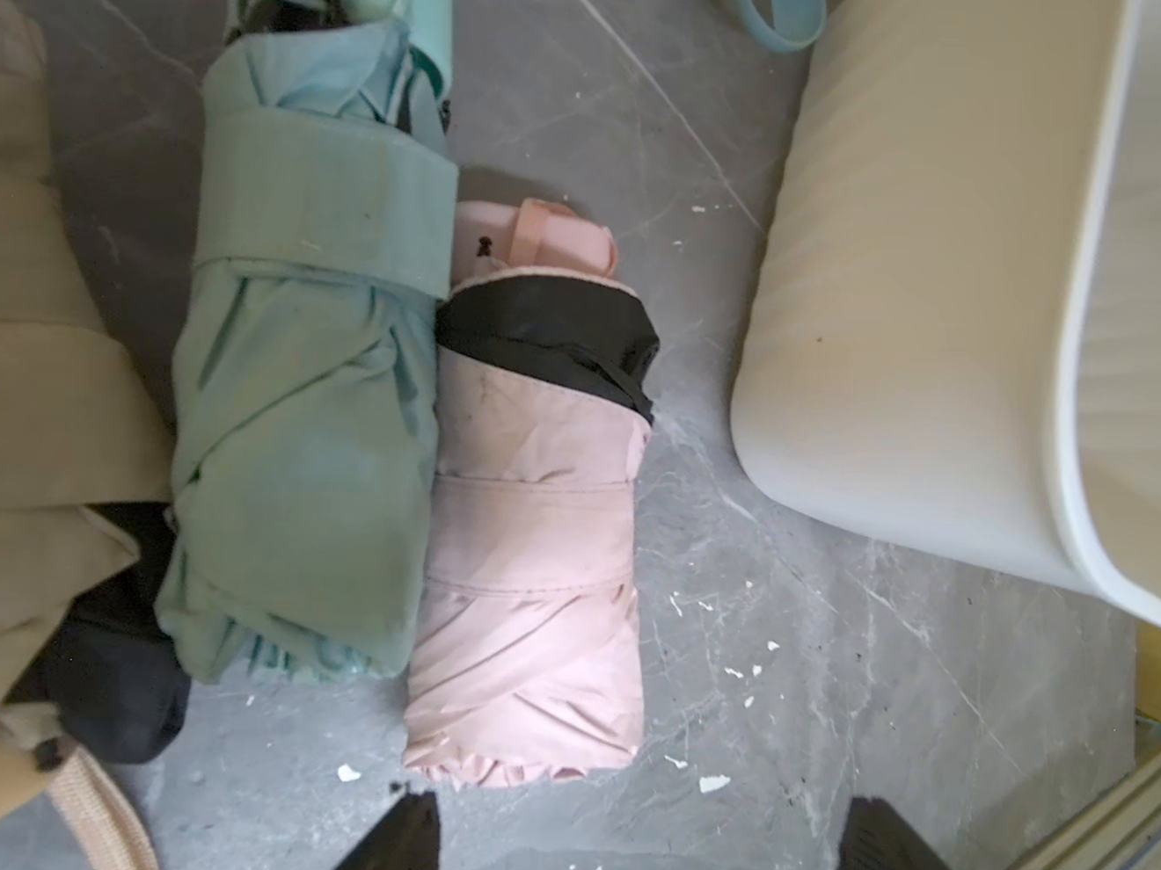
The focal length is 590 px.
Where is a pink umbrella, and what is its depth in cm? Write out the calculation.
Position in the image: (534, 569)
Endpoints: (521, 784), (546, 204)
Size in pixels = sqrt((546 - 521)^2 + (784 - 204)^2) = 581 px
Physical size: about 15.9 cm
Depth = focal length * physical size / size in pixels = 590 * 15.9 / 581 = 16.1 cm
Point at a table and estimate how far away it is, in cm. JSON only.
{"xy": [808, 680], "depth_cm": 27.8}
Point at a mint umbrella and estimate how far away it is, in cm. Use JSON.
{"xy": [303, 424], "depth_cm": 12.0}
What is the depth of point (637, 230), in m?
0.223
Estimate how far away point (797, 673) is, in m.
0.274
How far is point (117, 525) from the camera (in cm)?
11.8
